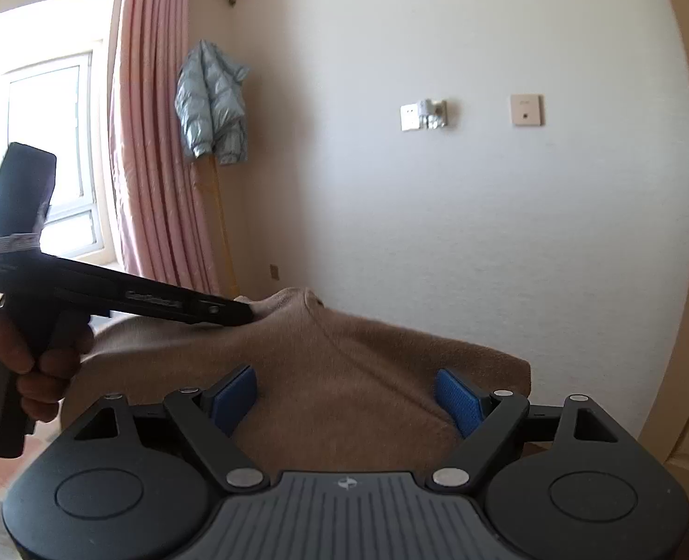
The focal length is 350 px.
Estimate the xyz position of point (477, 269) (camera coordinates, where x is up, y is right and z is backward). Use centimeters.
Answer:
(3.8, 41.9, -104.8)

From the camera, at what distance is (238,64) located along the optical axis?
1.552 metres

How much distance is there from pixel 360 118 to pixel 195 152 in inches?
30.57

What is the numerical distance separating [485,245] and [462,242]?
0.085 meters

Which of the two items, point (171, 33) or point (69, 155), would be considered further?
point (69, 155)

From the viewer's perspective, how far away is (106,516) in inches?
1.45

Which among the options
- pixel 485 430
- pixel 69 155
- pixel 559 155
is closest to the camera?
pixel 485 430

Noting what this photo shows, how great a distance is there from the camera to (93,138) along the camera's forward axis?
1.836m

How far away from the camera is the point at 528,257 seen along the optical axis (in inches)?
35.81

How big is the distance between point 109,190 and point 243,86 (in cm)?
96.8

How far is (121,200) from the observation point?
59.92 inches

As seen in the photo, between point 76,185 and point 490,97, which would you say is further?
point 76,185

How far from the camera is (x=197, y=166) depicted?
5.647 ft

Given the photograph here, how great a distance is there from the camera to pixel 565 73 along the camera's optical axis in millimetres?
667

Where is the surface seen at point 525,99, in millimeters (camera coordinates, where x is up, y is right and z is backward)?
(511, 499, -784)

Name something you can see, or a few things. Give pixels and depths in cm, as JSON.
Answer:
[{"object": "hanging pale jacket", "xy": [211, 107], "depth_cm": 142.4}]

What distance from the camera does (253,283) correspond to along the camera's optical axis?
85.18 inches

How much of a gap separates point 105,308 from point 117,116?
183.6 centimetres
